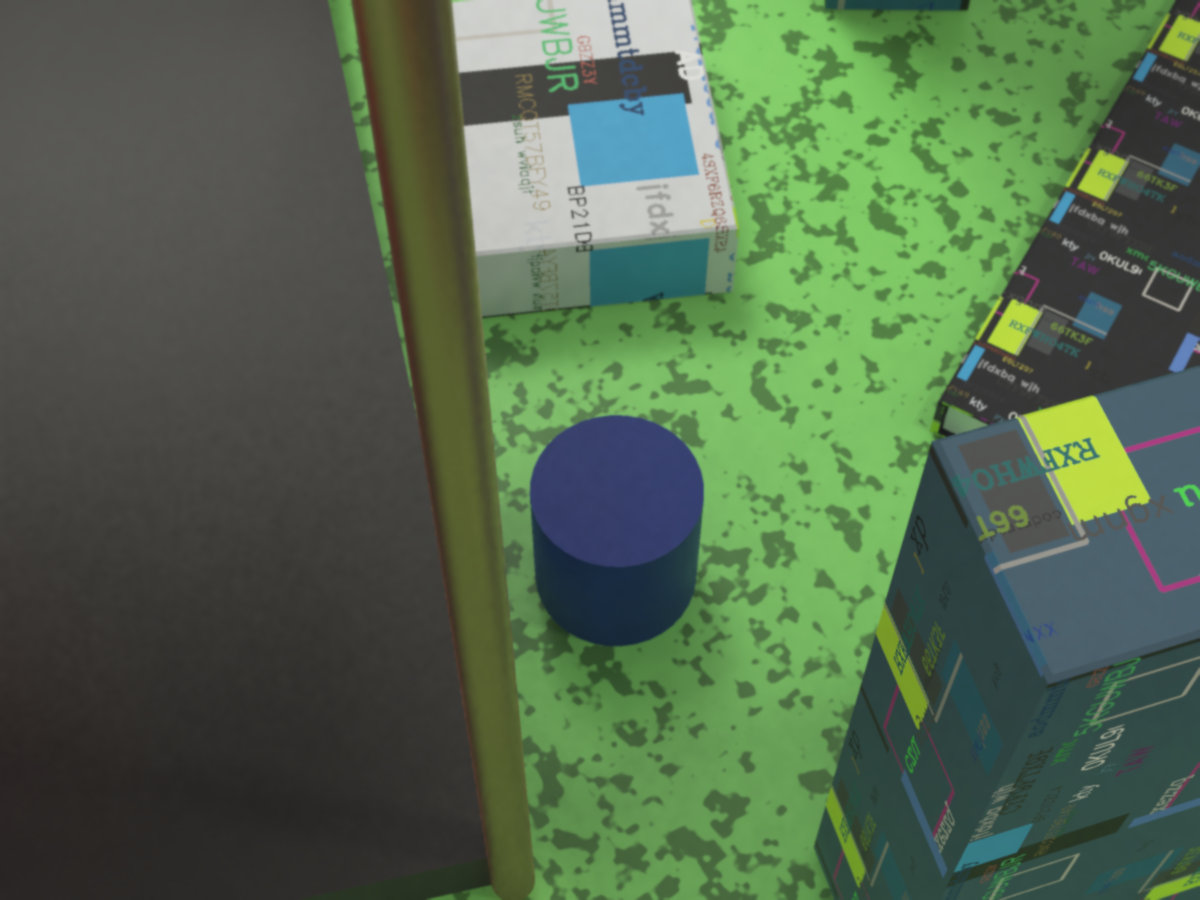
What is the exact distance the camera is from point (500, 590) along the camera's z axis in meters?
0.281

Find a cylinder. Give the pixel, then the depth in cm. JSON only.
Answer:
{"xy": [616, 529], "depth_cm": 40.4}

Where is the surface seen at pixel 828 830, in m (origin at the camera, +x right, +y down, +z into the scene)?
(0.047, 0.079, 0.390)

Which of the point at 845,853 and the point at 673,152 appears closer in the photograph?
the point at 845,853

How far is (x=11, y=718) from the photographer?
1.331 feet

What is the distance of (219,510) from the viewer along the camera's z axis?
1.417 feet

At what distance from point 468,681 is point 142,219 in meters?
0.215

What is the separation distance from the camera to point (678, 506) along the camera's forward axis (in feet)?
1.336

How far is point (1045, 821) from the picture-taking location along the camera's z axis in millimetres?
300

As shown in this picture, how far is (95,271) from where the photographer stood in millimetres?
466

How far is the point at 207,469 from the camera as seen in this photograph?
1.435 ft

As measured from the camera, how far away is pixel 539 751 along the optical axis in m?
0.421

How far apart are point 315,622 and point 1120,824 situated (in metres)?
0.182

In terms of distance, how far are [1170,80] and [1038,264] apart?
74mm

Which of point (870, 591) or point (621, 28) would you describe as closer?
point (870, 591)

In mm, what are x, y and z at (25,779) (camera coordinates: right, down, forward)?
(-121, 70, 399)

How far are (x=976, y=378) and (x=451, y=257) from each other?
10.58 inches

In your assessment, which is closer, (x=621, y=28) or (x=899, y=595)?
(x=899, y=595)
